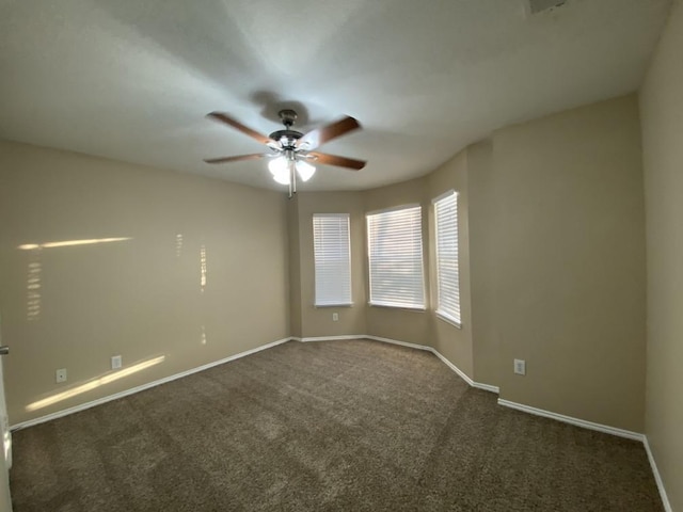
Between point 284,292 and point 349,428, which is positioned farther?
point 284,292

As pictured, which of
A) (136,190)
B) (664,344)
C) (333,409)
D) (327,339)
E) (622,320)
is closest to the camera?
(664,344)

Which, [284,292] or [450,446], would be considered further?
[284,292]

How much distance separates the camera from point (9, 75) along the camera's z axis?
160 centimetres

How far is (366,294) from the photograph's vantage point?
4762 mm

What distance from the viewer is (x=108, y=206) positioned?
9.74 ft

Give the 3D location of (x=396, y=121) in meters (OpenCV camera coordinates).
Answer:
(0.43, -1.05, 2.30)

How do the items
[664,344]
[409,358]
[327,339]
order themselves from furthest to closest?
[327,339] → [409,358] → [664,344]

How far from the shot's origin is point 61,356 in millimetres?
2678

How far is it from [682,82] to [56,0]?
8.69 ft

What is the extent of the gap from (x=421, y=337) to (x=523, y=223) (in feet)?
7.49

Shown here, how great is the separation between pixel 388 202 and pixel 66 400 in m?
4.23

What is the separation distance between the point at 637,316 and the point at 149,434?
3.71 meters

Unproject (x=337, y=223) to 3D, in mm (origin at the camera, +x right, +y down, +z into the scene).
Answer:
(-60, -521, 4734)

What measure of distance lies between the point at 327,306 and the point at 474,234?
8.34 ft

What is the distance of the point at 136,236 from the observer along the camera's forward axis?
315 cm

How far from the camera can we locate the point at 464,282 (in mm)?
3158

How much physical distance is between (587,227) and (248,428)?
9.95 feet

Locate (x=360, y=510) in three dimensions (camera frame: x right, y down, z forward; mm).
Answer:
(101, 1378, 1601)

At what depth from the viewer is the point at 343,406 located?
8.80 ft

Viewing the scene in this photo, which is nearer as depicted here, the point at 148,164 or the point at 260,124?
the point at 260,124

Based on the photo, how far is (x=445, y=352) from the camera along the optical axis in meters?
3.68

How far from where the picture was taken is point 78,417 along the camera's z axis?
8.63 feet
